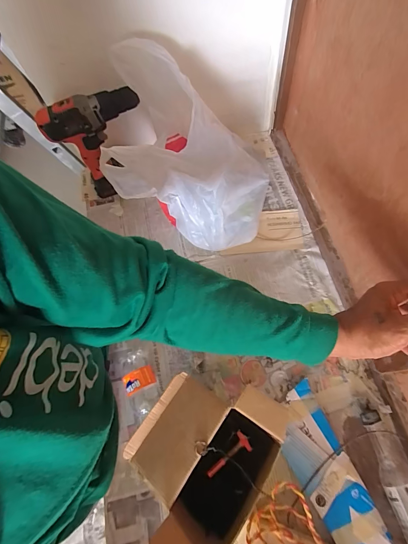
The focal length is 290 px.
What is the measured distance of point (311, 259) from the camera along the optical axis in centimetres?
61.6

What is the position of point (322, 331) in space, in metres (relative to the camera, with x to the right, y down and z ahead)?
(0.139, 0.066, 0.326)

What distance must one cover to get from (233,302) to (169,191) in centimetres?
30.9

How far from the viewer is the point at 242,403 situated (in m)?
0.438

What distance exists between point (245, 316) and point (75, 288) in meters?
0.168

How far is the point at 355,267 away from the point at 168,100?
0.498 metres

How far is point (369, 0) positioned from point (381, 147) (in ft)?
0.586

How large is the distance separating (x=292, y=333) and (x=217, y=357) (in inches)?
10.51

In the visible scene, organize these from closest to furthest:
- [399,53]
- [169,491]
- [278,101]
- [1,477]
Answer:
[1,477]
[399,53]
[169,491]
[278,101]

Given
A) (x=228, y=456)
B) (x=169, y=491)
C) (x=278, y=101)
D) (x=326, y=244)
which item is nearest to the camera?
(x=169, y=491)

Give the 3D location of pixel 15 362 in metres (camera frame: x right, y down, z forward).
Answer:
(-0.140, 0.066, 0.243)

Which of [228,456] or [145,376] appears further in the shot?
[145,376]

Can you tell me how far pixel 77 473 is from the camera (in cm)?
34.9

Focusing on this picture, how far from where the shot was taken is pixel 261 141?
0.740 metres

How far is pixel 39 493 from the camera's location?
306 mm

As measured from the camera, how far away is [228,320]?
1.035 ft

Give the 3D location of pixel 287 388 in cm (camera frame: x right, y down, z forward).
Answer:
(15.7, 20.7, 52.8)

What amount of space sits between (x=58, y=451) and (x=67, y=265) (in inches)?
7.43

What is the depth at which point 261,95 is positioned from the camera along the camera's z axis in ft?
2.124

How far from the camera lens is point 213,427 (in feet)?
1.424

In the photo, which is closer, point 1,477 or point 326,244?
point 1,477

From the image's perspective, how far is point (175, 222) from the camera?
66.4cm

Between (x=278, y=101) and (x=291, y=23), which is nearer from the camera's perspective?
(x=291, y=23)
